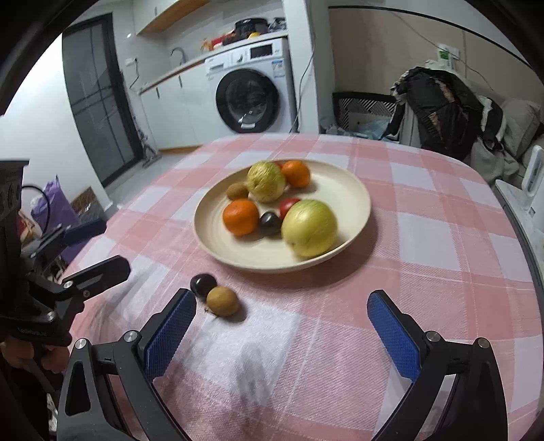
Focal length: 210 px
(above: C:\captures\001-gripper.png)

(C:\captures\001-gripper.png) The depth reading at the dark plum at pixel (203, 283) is 16.0 cm.
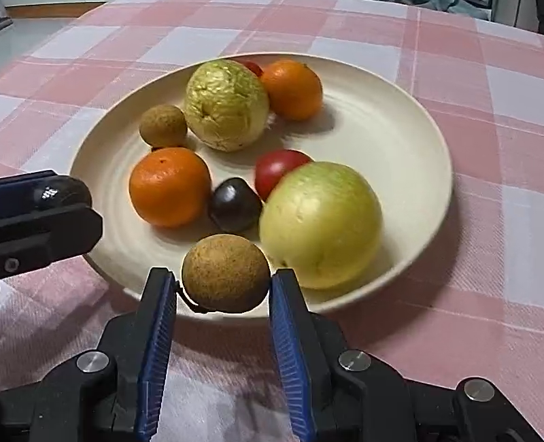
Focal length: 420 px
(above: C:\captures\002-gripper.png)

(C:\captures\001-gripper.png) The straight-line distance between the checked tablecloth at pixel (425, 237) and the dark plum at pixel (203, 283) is 22.4 cm.
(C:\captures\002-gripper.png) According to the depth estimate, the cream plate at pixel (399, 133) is 22.3 cm from the camera.
